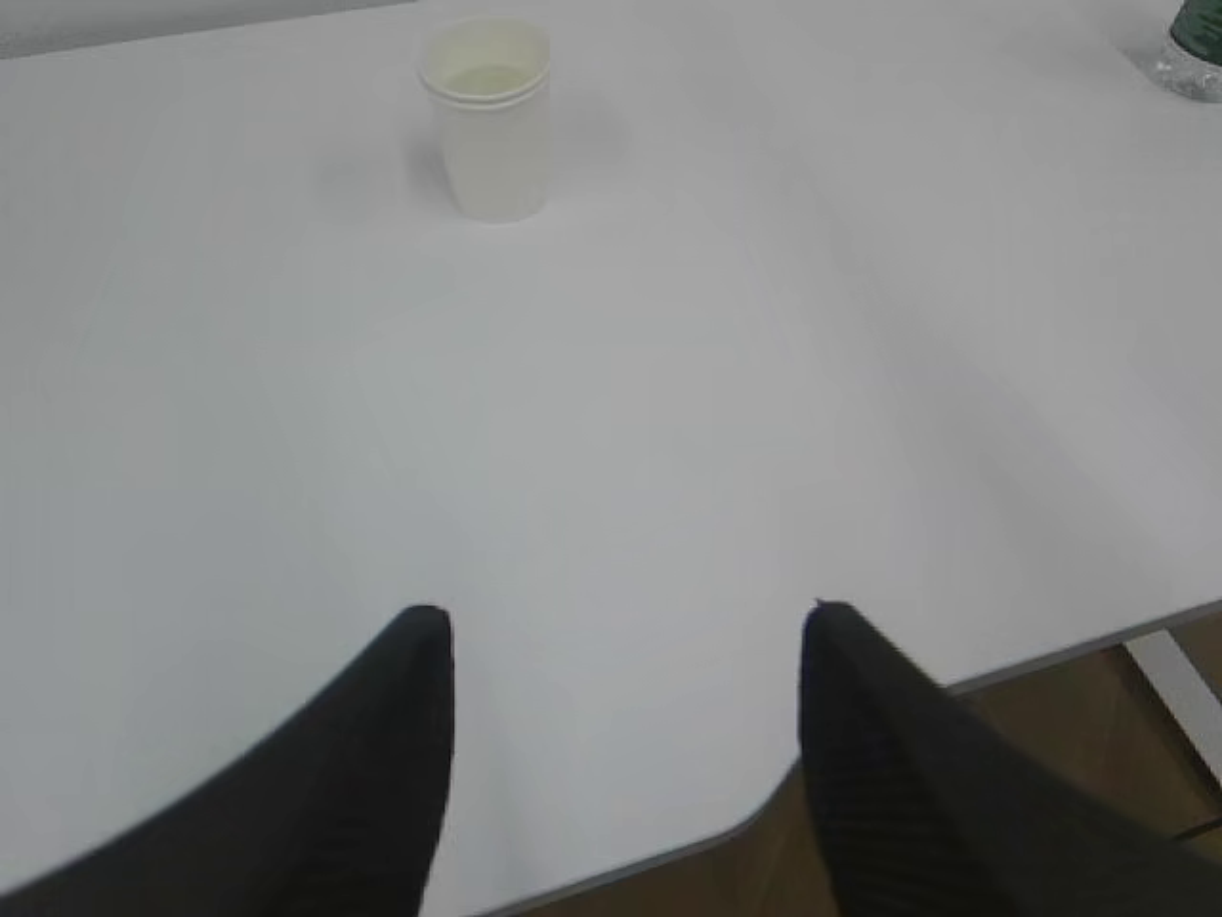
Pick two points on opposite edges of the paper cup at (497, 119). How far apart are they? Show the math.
Actual size ≈ 5.8 cm
Edge pixels: (436, 119), (548, 119)
Apparent size = 548 - 436 = 112 px
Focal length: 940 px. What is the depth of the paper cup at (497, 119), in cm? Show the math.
Distance = focal length · actual size / apparent size = 940 · 5.8 / 112 = 48.7 cm
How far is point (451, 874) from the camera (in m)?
0.327
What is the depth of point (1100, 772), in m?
1.024
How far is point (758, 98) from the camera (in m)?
0.607
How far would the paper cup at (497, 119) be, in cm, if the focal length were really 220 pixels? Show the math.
Distance = focal length · actual size / apparent size = 220 · 5.8 / 112 = 11.4 cm
